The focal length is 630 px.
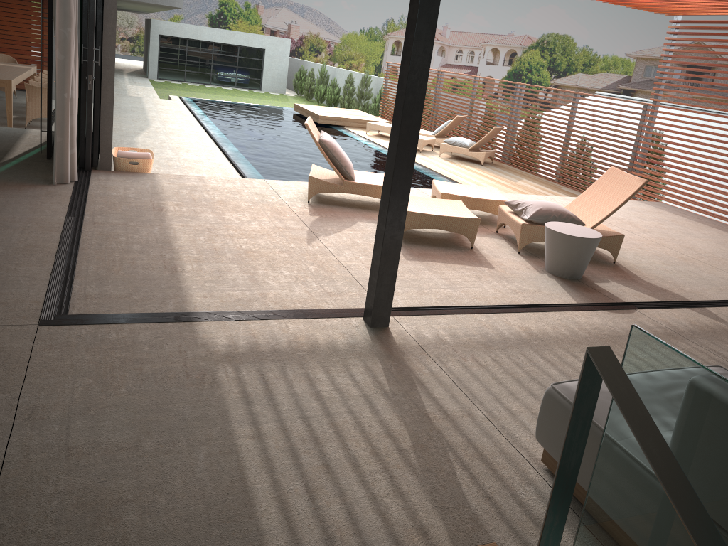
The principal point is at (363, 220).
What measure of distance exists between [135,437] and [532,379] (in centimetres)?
204

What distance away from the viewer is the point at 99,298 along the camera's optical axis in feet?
12.1

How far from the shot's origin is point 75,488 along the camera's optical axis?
2.16 m

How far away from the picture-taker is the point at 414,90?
342 centimetres

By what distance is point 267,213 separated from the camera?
5.98m

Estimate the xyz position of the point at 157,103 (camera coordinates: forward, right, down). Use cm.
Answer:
(1563, -514, -291)

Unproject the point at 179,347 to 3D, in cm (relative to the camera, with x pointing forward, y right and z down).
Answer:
(321, -94, 65)

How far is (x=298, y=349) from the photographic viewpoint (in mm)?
3365

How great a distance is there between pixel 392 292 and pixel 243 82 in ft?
98.2

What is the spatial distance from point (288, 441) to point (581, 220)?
13.6 feet

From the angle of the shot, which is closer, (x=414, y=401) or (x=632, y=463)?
(x=632, y=463)

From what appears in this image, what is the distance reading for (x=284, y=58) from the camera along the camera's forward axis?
1271 inches

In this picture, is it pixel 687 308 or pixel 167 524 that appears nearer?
pixel 167 524

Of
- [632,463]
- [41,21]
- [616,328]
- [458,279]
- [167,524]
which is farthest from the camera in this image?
[41,21]

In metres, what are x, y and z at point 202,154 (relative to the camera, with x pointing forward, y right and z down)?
(9.98, -2.56, -1.04)

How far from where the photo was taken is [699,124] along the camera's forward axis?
9.17m

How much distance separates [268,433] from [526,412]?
4.16 ft

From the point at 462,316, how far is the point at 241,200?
302cm

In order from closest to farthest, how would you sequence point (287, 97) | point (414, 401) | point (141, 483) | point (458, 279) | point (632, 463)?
1. point (632, 463)
2. point (141, 483)
3. point (414, 401)
4. point (458, 279)
5. point (287, 97)

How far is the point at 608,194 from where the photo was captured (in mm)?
6119

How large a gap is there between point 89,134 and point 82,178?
19.8 inches

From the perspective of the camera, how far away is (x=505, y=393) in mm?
3209

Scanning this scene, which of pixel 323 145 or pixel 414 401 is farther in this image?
pixel 323 145
